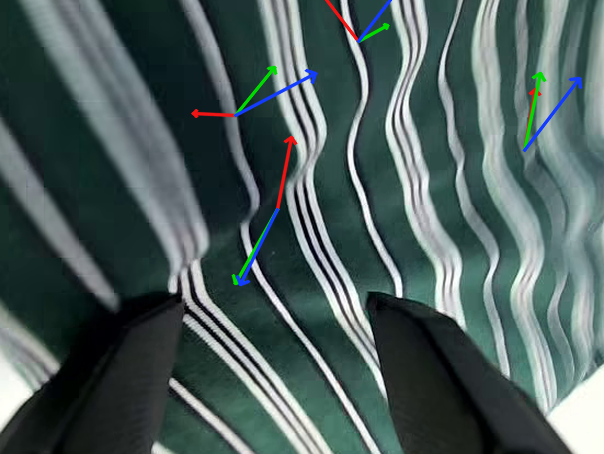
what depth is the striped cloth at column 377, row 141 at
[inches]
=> Close to 5.0 inches.
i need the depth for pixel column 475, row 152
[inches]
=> Somewhere near 6.4 inches.
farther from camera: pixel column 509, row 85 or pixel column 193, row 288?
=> Looks like pixel column 509, row 85.
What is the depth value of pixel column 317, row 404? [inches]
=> Roughly 4.7 inches from the viewpoint.
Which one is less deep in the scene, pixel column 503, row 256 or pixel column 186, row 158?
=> Pixel column 186, row 158 sits closer.
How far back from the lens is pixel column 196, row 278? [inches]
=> It's roughly 3.7 inches from the lens.
